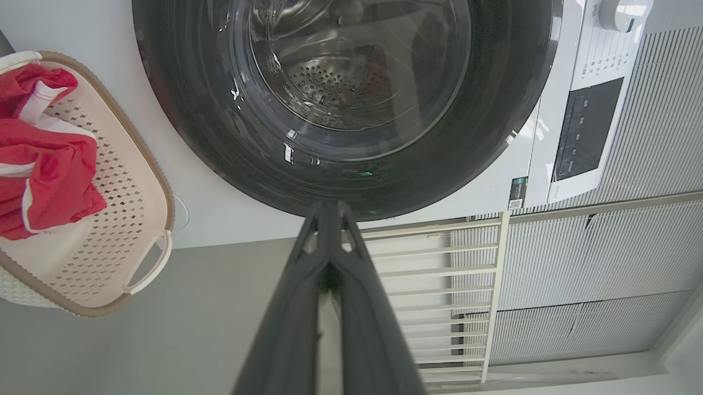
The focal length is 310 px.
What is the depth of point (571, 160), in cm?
47.4
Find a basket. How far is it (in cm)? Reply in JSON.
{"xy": [70, 276], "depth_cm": 42.5}
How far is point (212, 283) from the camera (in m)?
0.826
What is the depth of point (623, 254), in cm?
180.9
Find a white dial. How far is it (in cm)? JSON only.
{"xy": [627, 3], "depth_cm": 32.8}
